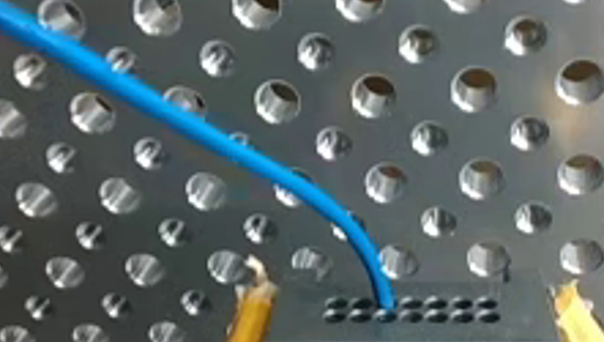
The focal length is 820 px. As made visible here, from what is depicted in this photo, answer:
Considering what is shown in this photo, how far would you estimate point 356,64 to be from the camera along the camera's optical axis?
16.2 centimetres

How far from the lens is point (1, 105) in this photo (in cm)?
18.7

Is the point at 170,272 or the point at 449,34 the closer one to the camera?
the point at 449,34

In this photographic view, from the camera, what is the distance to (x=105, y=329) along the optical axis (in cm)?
21.0

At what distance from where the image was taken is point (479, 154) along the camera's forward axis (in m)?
0.164

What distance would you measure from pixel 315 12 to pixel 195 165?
45mm

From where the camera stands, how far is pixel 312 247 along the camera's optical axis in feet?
0.606

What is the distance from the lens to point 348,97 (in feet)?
0.542

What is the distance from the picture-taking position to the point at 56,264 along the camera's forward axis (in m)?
0.206

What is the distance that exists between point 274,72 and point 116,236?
0.059 m

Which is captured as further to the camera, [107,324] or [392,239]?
[107,324]

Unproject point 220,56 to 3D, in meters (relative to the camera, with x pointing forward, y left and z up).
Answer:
(0.170, 0.016, 0.023)

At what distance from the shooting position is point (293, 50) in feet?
0.535

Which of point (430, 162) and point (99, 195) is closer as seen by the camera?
point (430, 162)

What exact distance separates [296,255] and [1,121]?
0.230 ft

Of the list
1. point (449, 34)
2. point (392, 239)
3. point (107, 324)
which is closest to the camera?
point (449, 34)

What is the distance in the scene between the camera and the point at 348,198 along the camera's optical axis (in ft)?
0.580

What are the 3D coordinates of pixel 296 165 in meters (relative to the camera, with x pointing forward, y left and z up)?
(0.175, 0.001, 0.001)

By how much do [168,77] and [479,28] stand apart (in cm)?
6.4

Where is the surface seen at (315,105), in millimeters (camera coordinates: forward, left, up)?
(168, -3, 13)

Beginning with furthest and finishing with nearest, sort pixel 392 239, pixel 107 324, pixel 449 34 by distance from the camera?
pixel 107 324, pixel 392 239, pixel 449 34

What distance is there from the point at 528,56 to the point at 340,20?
0.036 metres

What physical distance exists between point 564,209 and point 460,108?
31 millimetres
